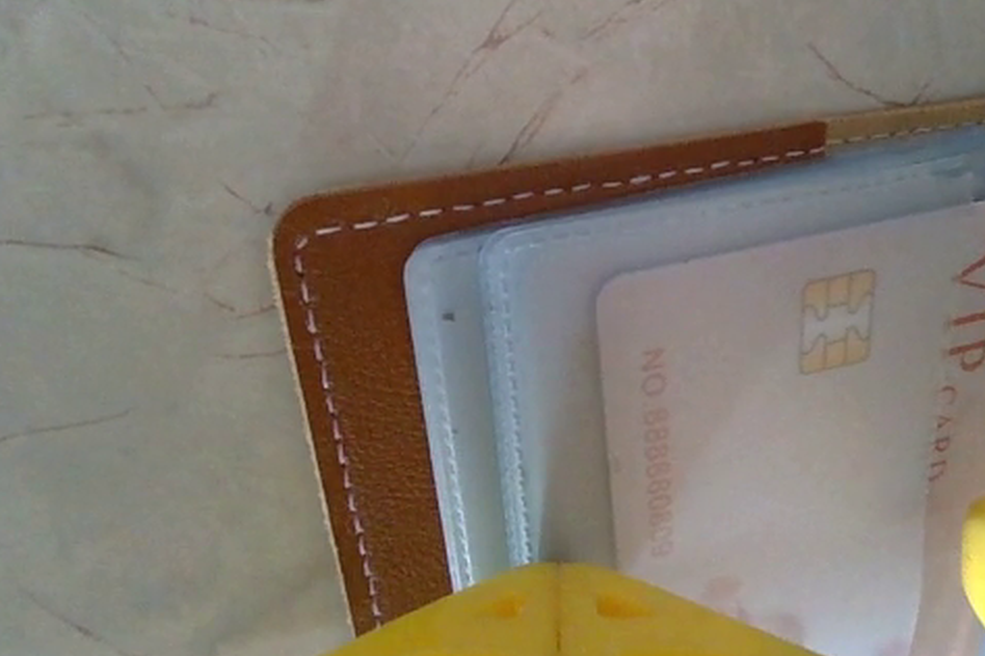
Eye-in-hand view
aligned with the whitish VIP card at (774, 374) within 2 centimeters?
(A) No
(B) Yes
(A) No

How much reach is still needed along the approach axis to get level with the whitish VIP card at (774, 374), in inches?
0.3 inches

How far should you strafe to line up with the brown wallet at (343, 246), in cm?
left by 2.0 centimeters

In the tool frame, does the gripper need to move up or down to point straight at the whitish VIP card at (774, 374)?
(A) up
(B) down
(A) up

